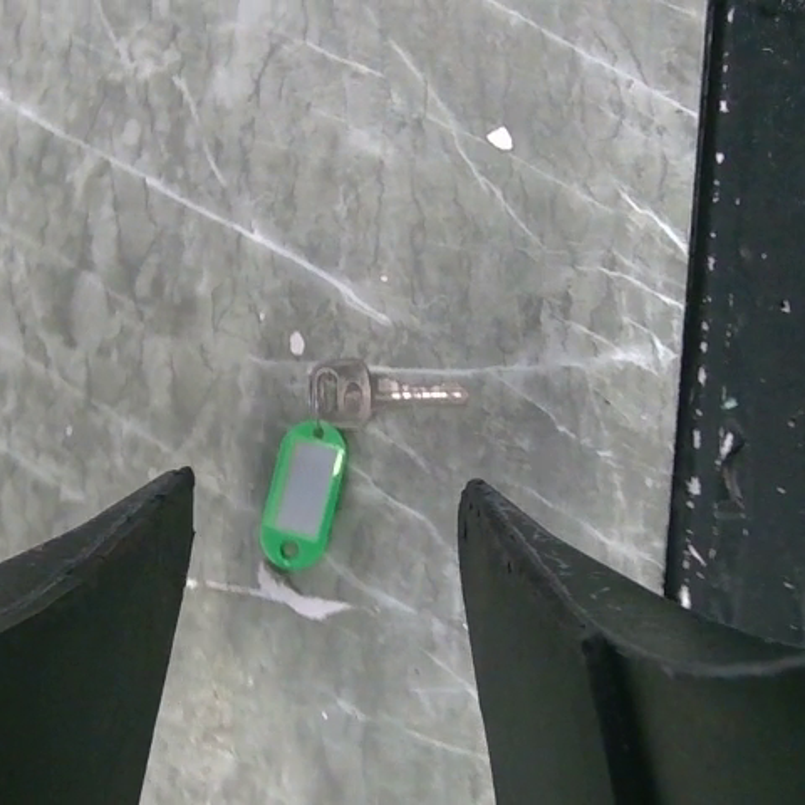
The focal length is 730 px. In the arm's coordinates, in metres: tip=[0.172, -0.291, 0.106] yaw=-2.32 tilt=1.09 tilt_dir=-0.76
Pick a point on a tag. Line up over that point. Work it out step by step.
Tag: at (309, 473)
Where the gripper would land: (331, 515)
Offset right in the picture ≈ -0.008 m
Offset up in the picture ≈ 0.013 m
Picture right, in the arm's axes = (cos(yaw), sin(yaw)) = (cos(-2.32), sin(-2.32)) = (-0.681, -0.732)
Picture up, in the arm's axes = (-sin(yaw), cos(yaw)) = (0.732, -0.681)
Move = offset right × picture right + offset up × picture up = -0.008 × (-0.681, -0.732) + 0.013 × (0.732, -0.681) = (0.015, -0.003) m
Goal = tip + move = (0.172, -0.291) + (0.015, -0.003) = (0.187, -0.294) m
Distance to move = √(0.015² + (-0.003)²) = 0.015 m
Already lined up (within 0.02 m)? 0.015 < 0.02, so yes
